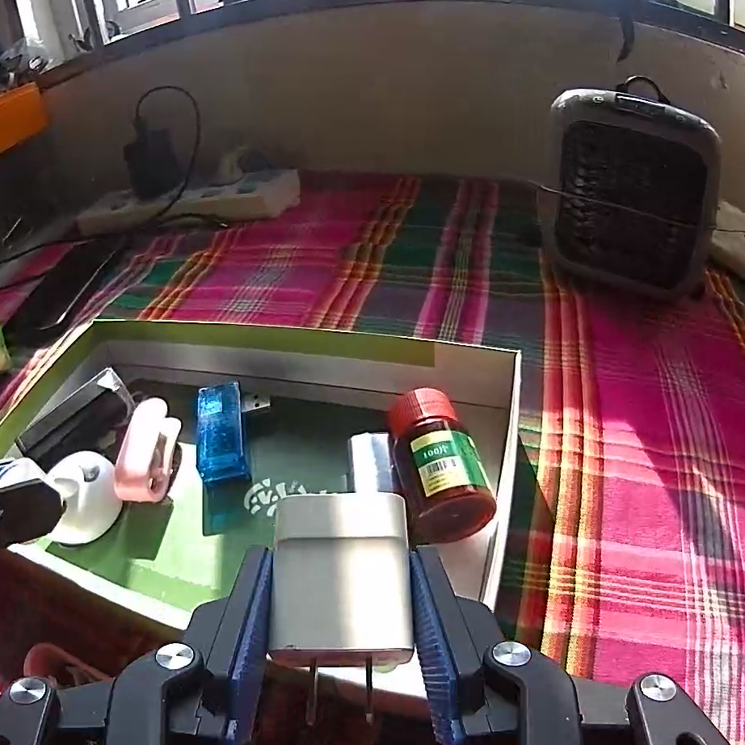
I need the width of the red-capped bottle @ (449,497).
3.1 centimeters
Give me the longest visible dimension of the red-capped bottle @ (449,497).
6.1 centimeters
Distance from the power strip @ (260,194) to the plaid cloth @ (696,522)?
41.9 centimeters
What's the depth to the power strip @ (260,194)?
41.4 centimeters
